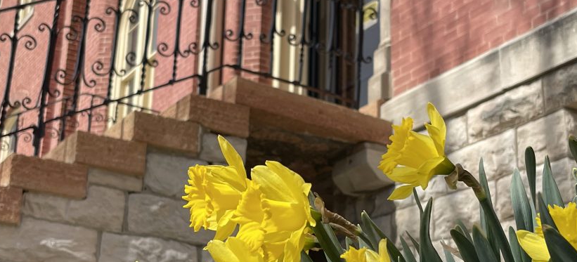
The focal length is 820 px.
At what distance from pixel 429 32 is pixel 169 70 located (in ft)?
14.2

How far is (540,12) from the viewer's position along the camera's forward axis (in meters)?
4.28

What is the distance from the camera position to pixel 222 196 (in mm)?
1045

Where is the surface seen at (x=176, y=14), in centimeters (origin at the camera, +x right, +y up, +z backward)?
(-121, 126, -889)

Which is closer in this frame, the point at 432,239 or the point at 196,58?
the point at 432,239

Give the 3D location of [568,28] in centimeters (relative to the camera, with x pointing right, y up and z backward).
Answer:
(136, 50, -401)

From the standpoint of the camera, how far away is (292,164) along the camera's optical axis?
557 cm

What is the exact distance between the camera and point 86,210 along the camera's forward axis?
13.7ft

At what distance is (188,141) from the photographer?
14.8 feet

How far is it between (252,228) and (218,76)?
6428 millimetres

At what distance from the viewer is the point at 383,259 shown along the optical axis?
3.01 ft

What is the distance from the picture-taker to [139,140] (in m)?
4.38

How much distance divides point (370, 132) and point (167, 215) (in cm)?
143

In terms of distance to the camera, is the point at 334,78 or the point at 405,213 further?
the point at 334,78

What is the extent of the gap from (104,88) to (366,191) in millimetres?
6053

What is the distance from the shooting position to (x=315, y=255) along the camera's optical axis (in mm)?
5757

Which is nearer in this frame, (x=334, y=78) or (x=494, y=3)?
(x=494, y=3)

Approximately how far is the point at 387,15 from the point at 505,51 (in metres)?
1.36

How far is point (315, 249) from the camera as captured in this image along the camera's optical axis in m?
1.13

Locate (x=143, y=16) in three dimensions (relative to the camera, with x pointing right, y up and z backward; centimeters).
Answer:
(-164, 129, -931)

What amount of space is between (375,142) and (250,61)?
7.55 feet

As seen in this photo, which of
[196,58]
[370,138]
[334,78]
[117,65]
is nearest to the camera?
[370,138]

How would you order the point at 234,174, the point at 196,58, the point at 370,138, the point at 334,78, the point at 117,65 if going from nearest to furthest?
the point at 234,174
the point at 370,138
the point at 334,78
the point at 196,58
the point at 117,65
